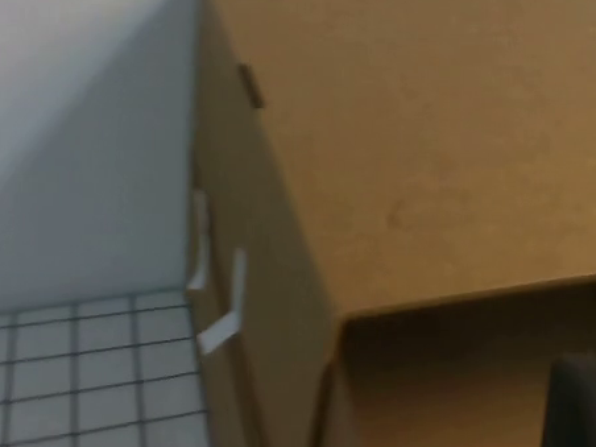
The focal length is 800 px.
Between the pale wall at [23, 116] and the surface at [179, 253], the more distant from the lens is the surface at [179, 253].
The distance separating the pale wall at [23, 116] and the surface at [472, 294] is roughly 419 mm.
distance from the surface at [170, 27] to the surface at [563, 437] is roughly 530 mm
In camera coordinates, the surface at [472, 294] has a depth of 313 mm.
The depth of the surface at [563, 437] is 106 mm.
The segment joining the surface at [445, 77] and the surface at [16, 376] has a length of 429 mm.
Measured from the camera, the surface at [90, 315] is 726 mm away.
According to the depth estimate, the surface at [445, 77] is 464 mm from the camera.
